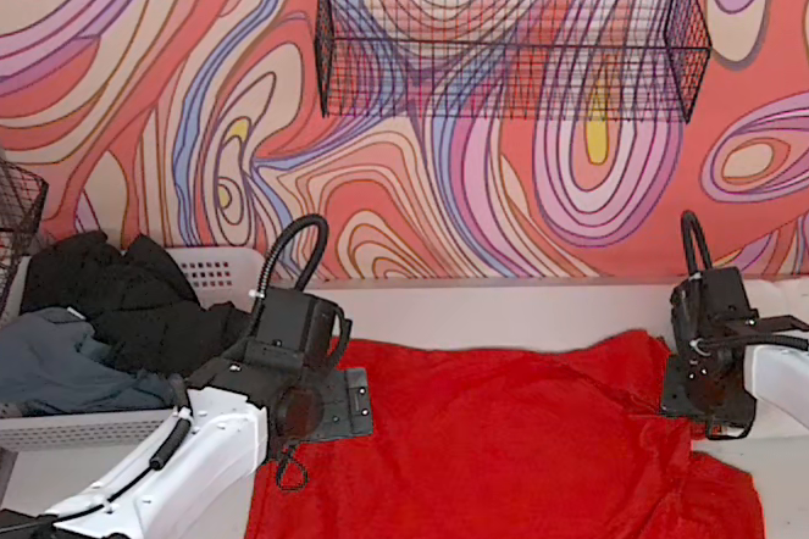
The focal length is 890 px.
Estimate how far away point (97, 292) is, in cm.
108.9
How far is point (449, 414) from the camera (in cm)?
109.4
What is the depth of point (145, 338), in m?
1.005
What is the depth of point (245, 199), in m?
1.186
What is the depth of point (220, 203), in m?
1.189
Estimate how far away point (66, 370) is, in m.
1.004
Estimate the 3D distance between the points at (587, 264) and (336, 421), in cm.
56.2
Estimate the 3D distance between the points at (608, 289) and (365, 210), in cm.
36.0
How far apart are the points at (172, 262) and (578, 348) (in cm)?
53.3
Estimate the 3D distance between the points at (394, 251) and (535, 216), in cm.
20.1
